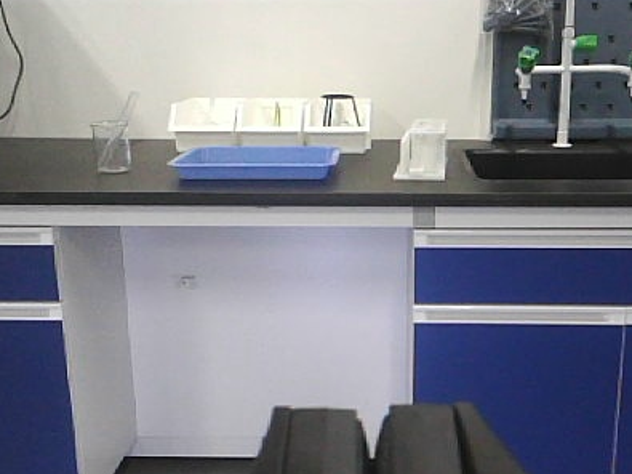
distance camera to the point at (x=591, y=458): 1.5 metres
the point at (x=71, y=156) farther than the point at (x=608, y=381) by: 0.4 metres
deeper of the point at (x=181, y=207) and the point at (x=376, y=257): The point at (x=376, y=257)
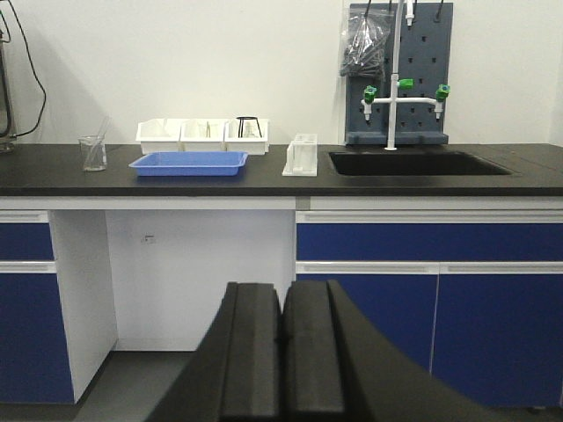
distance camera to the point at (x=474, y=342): 1.2 metres
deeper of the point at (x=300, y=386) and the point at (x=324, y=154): The point at (x=324, y=154)
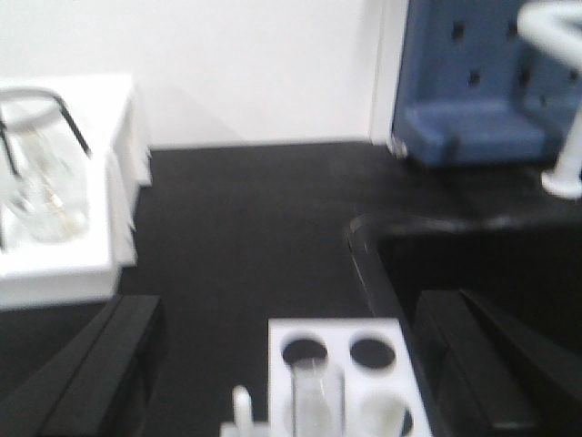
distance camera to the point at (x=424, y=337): 0.1 metres
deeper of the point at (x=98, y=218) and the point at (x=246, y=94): The point at (x=246, y=94)
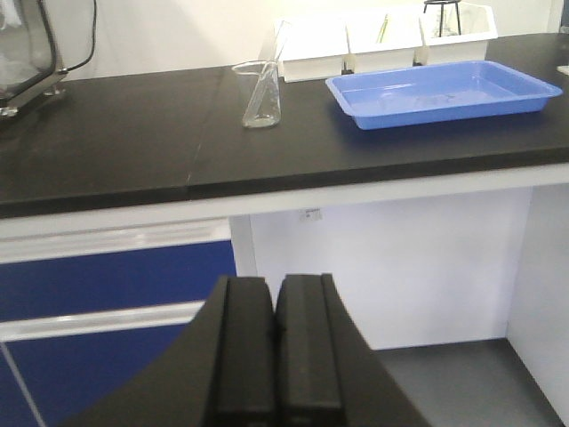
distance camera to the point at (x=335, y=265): 1.1 metres
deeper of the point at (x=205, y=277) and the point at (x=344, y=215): The point at (x=344, y=215)
